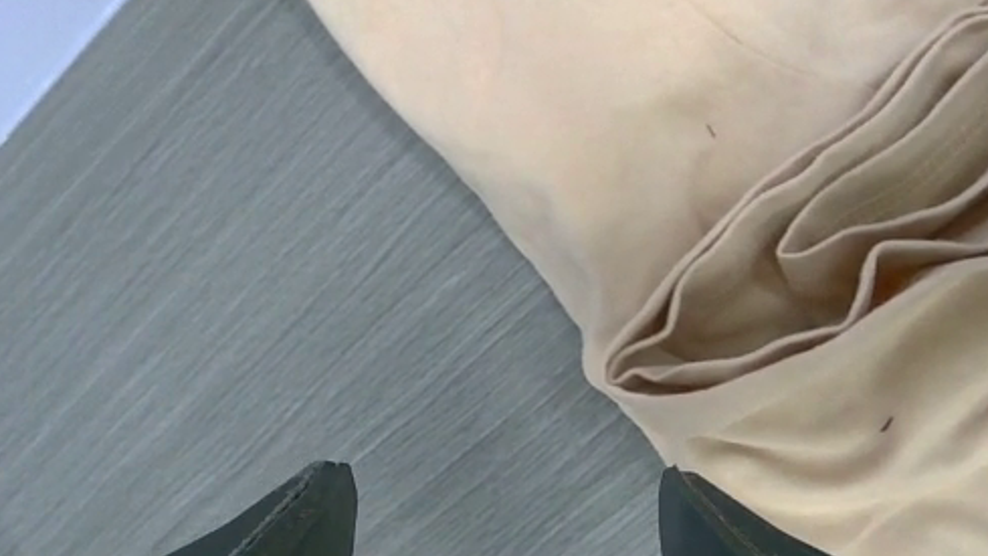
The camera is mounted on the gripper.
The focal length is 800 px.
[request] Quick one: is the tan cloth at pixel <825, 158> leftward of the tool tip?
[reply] No.
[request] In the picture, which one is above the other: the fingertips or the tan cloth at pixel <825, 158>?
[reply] The tan cloth at pixel <825, 158>.
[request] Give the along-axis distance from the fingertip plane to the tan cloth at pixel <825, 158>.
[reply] Around 10.9cm.
